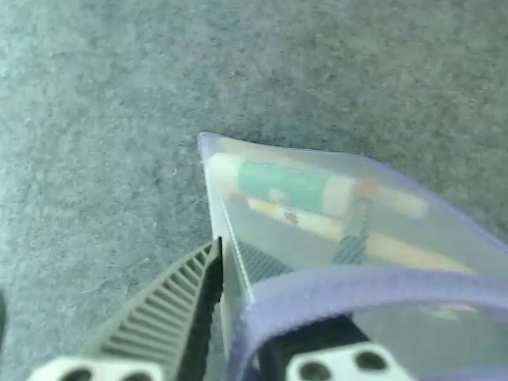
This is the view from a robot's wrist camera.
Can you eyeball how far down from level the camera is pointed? About 76°.
